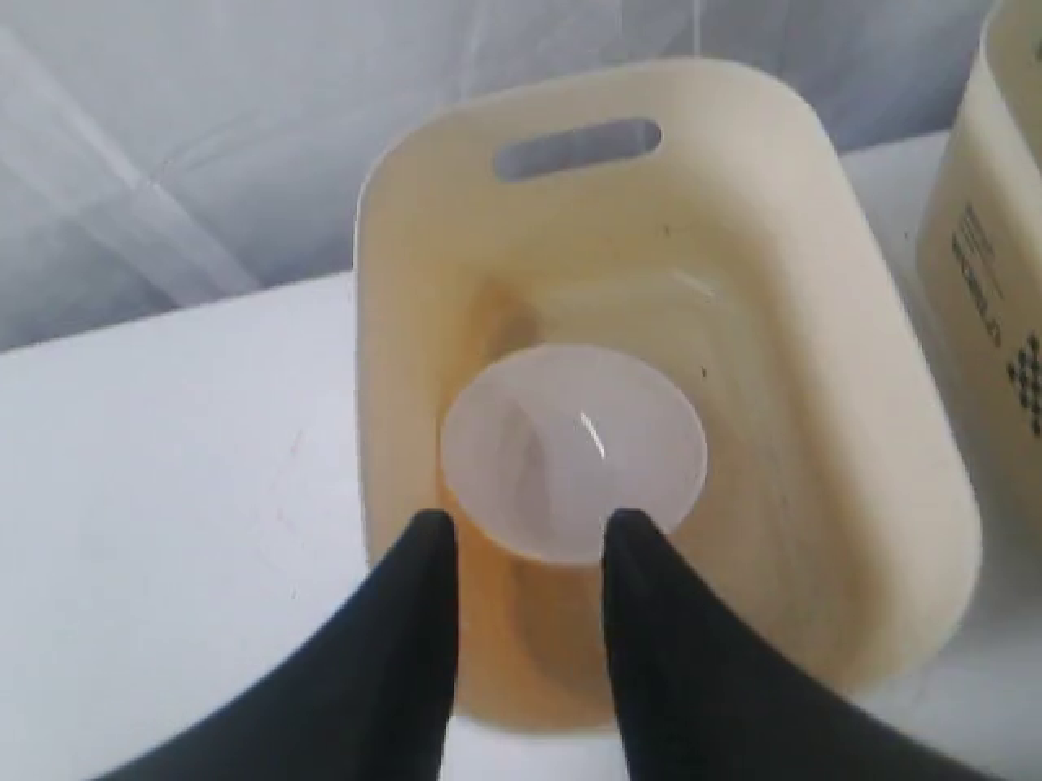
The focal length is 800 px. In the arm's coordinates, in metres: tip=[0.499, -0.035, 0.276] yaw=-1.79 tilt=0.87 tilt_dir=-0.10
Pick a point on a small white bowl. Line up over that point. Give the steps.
Small white bowl: pixel (572, 448)
Where the gripper would land: (607, 719)
Offset right in the image ≈ -0.011 m
Offset up in the image ≈ 0.122 m
Image right, in the arm's axes = (cos(yaw), sin(yaw)) = (cos(-1.79), sin(-1.79)) = (-0.217, -0.976)
Image up, in the arm's axes = (-sin(yaw), cos(yaw)) = (0.976, -0.217)
Move = offset right * image right + offset up * image up = -0.011 * (-0.217, -0.976) + 0.122 * (0.976, -0.217) = (0.121, -0.016) m
New position = tip + move = (0.499, -0.035) + (0.121, -0.016) = (0.620, -0.051) m
Distance to move = sqrt(0.121^2 + (-0.016)^2) = 0.122 m
Lined up before the move (within 0.02 m)? 0.122 >= 0.02, so no
